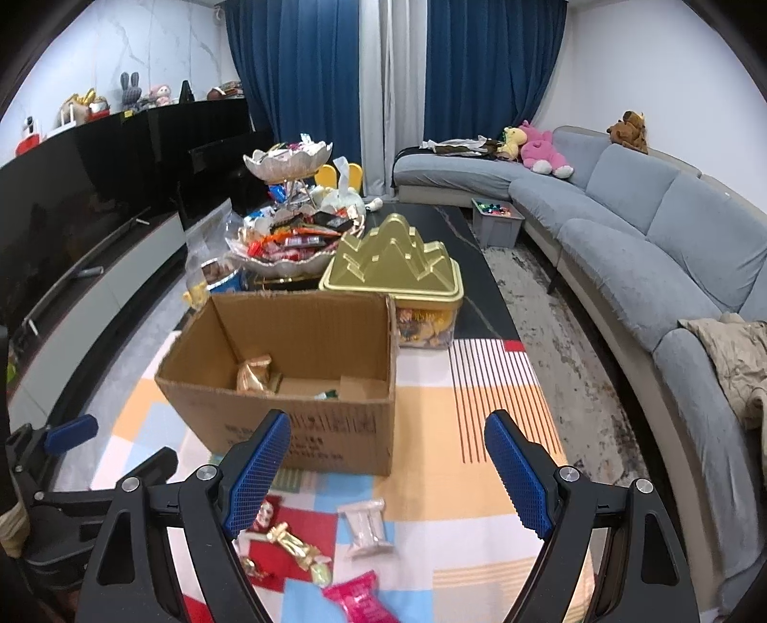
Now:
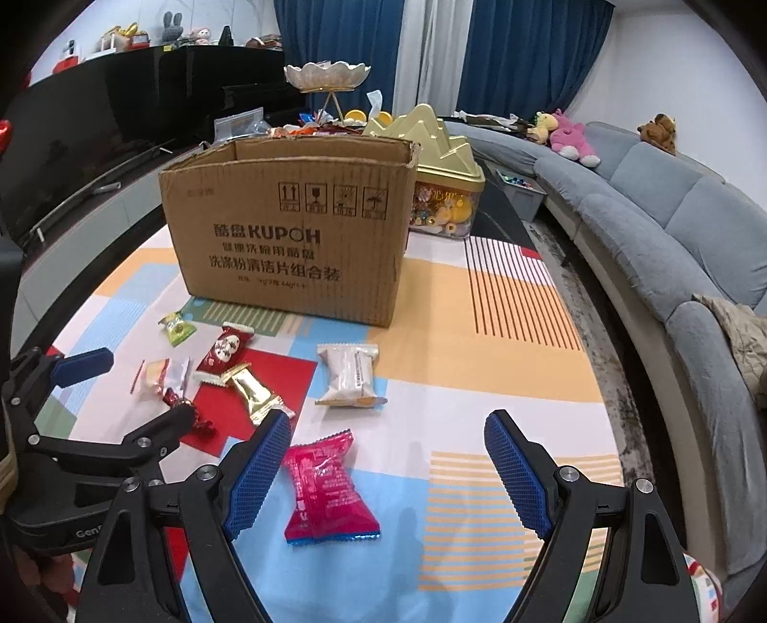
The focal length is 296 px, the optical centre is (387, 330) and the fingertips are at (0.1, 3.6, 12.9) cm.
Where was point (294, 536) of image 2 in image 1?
out of view
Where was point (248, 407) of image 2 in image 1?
[294, 558]
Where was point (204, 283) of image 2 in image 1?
[223, 448]
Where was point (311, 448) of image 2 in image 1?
[349, 585]
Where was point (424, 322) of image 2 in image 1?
[418, 463]
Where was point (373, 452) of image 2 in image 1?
[392, 579]
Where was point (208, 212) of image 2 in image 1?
[215, 417]
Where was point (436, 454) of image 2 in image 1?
[437, 571]
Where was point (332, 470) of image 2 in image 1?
[367, 602]
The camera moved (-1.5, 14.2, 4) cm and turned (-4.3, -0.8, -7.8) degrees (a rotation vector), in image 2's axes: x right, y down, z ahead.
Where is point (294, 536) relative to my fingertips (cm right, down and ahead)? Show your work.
In image 1: out of view, so can't triangulate
Depth ≈ 13.8 cm
Right of the camera ≈ -5.5 cm
Down from the camera ≈ 12.3 cm
Offset = (right, down, depth) − fingertips = (-5.5, 12.3, 13.8) − (0.1, 3.6, 12.9) = (-5.6, 8.7, 0.9) cm
If I closed now, would that point be between the fingertips? no
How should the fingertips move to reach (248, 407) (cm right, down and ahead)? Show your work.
In image 1: (294, 558)
Lens distortion: too large to triangulate
Depth ≈ 19.8 cm
Right of the camera ≈ -10.4 cm
Down from the camera ≈ 5.7 cm
Offset = (right, down, depth) − fingertips = (-10.4, 5.7, 19.8) − (0.1, 3.6, 12.9) = (-10.5, 2.1, 6.9) cm
If I closed now, would that point be between the fingertips? no
